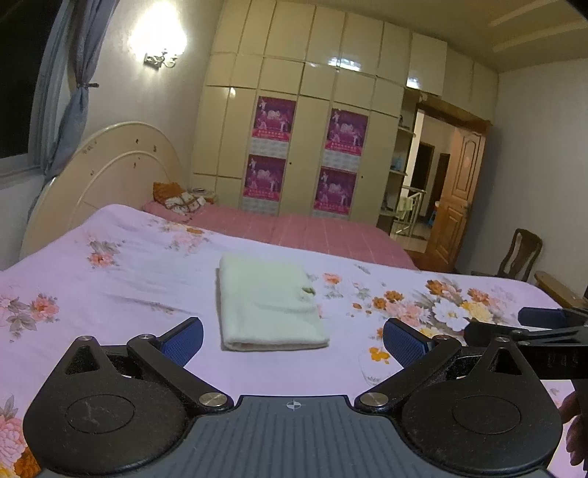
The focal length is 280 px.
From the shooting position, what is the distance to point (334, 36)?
226.3 centimetres

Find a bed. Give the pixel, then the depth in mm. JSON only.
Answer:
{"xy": [110, 279], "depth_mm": 511}

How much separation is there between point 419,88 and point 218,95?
221.2cm

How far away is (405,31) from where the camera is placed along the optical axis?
7.218 feet

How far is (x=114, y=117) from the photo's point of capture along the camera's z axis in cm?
126.6

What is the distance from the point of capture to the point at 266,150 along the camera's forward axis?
275.8cm

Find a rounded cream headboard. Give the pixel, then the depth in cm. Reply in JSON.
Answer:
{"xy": [110, 173], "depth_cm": 131.1}

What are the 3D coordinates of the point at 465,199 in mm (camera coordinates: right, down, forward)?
(2101, -702, 2948)

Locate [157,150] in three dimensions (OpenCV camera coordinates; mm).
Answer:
(-1076, -809, 1818)

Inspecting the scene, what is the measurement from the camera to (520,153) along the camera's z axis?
2.190 m

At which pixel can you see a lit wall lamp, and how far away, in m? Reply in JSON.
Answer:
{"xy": [160, 59], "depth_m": 1.383}

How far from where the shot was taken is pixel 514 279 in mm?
2168

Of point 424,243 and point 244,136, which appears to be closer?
point 244,136

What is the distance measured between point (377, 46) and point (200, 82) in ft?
6.414

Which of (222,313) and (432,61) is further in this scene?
(432,61)

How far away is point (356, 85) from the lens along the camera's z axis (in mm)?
2492

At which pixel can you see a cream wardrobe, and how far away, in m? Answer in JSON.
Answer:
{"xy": [312, 74], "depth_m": 2.447}

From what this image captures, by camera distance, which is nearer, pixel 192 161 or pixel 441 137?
pixel 192 161

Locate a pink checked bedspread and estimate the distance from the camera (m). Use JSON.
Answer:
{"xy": [305, 235], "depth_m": 1.922}

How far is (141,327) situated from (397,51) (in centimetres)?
335.0

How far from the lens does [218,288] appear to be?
0.604m

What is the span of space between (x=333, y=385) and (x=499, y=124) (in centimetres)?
377.5

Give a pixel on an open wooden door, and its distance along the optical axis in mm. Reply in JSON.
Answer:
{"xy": [458, 199], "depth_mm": 3149}
